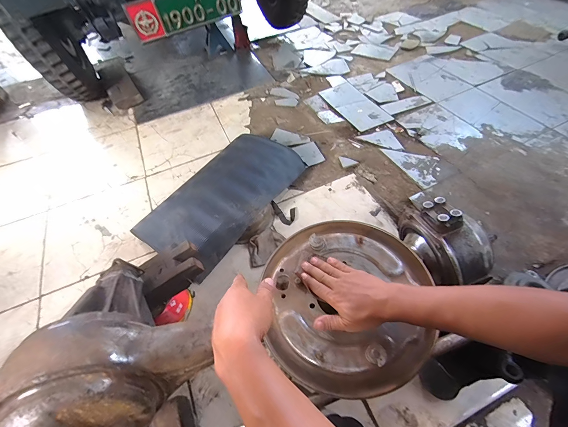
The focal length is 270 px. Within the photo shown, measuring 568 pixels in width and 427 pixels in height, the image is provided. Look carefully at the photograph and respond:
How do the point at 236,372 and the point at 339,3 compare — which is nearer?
the point at 236,372

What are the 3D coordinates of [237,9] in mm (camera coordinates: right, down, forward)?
(-195, -857, 1155)

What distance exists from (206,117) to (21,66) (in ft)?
4.926

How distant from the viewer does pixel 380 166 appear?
3.691ft

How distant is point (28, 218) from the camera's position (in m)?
1.068

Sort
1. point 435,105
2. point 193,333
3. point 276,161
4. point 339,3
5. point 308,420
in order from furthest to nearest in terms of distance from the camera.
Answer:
point 339,3
point 435,105
point 276,161
point 193,333
point 308,420

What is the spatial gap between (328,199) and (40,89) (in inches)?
72.42

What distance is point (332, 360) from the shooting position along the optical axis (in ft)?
1.397

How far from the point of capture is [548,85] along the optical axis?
1255 mm

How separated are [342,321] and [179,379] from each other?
310 millimetres

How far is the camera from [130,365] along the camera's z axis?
1.420ft

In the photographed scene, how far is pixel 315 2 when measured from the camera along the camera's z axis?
2216 mm

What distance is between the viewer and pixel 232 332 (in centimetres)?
28.9

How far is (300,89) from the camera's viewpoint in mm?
1492

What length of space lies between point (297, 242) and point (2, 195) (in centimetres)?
138.8

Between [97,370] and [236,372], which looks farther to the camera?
[97,370]

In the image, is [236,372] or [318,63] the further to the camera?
[318,63]

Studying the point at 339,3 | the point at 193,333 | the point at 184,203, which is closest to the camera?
the point at 193,333

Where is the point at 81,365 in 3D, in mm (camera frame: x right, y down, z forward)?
(-294, 220, 398)

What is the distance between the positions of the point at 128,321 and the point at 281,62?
5.229 feet

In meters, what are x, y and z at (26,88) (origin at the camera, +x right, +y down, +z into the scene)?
(-1.539, -0.746, 1.640)

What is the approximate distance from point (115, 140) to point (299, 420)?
1474mm

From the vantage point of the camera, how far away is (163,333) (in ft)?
1.582
